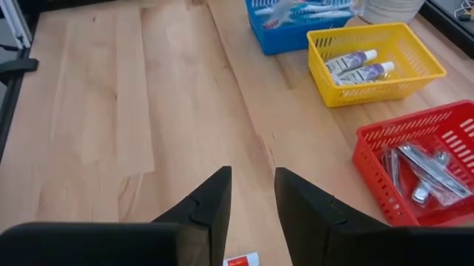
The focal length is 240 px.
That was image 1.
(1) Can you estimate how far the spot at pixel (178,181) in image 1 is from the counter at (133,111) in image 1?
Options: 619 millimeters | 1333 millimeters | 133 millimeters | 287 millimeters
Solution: 133 millimeters
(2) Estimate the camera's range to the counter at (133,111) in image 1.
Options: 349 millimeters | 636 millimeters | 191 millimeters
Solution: 349 millimeters
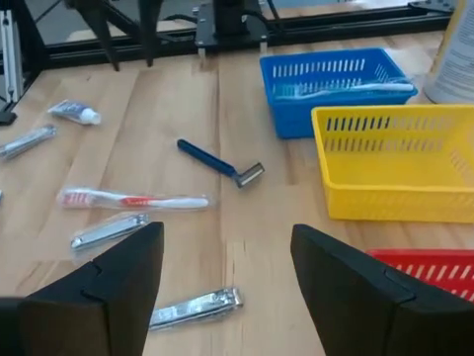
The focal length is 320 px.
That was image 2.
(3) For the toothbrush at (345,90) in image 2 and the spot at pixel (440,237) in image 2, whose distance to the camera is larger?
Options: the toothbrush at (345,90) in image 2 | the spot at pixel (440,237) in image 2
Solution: the toothbrush at (345,90) in image 2
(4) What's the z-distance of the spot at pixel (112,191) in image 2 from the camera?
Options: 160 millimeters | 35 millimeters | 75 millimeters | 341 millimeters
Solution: 341 millimeters
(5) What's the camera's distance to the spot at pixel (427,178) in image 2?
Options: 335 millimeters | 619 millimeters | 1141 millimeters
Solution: 335 millimeters
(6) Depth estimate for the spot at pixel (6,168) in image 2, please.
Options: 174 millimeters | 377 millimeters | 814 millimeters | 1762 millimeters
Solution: 377 millimeters
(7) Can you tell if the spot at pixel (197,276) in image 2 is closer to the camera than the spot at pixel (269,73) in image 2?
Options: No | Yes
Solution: Yes
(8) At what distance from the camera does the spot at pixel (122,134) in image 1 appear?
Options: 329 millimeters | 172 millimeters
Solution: 329 millimeters
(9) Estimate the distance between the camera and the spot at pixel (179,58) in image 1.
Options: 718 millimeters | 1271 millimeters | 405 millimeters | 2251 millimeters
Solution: 405 millimeters
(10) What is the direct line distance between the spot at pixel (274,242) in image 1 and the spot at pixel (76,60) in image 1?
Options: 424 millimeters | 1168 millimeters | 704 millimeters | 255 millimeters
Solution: 424 millimeters
